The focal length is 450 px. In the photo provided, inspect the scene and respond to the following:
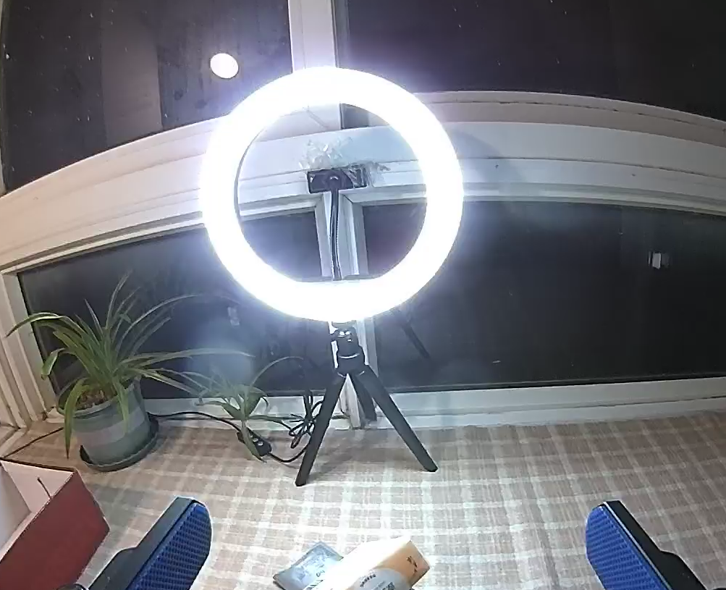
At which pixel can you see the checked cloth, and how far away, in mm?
[540,486], 469 mm

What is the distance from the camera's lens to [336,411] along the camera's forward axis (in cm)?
66.3

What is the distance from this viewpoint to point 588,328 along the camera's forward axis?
610 millimetres

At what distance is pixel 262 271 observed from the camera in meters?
0.46

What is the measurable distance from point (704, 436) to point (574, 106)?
1.649 ft

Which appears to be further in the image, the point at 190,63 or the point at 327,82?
the point at 190,63

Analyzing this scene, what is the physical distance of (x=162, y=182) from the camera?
1.829ft

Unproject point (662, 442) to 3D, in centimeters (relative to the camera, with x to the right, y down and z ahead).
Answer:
(42.1, 19.2, 50.1)

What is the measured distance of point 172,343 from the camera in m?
0.69

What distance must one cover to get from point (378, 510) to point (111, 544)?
0.35 metres

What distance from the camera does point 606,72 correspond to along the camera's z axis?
480mm

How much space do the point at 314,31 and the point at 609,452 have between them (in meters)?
0.66

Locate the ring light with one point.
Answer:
(326, 192)

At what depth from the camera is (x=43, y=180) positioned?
0.58 metres

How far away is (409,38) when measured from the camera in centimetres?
50.8

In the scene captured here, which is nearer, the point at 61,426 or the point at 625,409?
the point at 625,409

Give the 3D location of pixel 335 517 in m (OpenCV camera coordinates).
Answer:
(-0.035, 0.252, 0.467)

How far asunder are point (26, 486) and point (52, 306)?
0.37 m

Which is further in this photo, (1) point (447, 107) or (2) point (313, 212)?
(2) point (313, 212)
